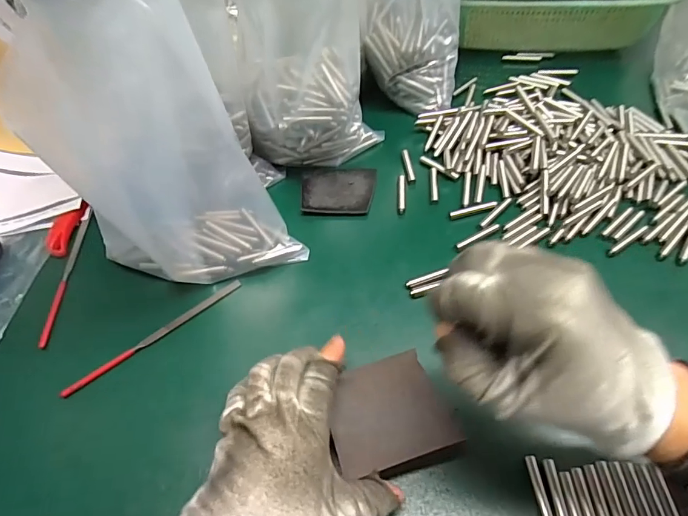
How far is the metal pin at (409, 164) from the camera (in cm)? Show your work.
Opposite edges: (404, 149), (412, 183)
Real size ≈ 3.7 cm
Size in pixels = √((412 - 404)² + (183 - 149)²) = 35 px
Focal length ≈ 430 px
Depth = focal length × real size / size in pixels = 430 × 3.7 / 35 = 45.5 cm
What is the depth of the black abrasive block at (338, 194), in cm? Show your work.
Opposite edges: (301, 191), (374, 191)
Real size ≈ 7.5 cm
Size in pixels = 374 - 301 = 73 px
Depth = focal length × real size / size in pixels = 430 × 7.5 / 73 = 44.2 cm
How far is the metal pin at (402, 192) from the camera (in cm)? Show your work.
Opposite edges: (401, 174), (401, 214)
Real size ≈ 4.0 cm
Size in pixels = 214 - 174 = 40 px
Depth = focal length × real size / size in pixels = 430 × 4.0 / 40 = 43.0 cm
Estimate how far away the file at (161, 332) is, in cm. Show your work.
Opposite edges: (61, 397), (240, 282)
Real size ≈ 17.6 cm
Size in pixels = √((240 - 61)² + (397 - 282)²) = 213 px
Depth = focal length × real size / size in pixels = 430 × 17.6 / 213 = 35.5 cm
